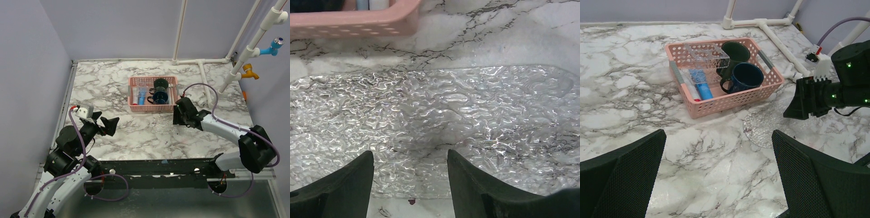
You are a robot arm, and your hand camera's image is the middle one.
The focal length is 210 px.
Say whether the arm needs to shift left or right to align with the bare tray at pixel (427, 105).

right

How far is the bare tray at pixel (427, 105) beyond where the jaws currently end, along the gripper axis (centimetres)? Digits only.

4.7

